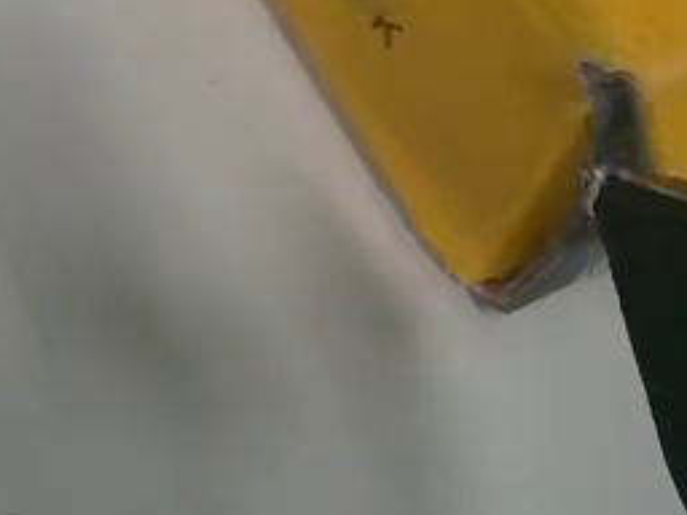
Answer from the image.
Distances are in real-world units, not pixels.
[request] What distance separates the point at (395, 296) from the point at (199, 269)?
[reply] 3.4 cm
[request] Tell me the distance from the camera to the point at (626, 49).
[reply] 12.5 cm
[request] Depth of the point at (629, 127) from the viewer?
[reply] 12.8 cm
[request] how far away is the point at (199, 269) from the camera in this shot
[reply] 18.5 cm
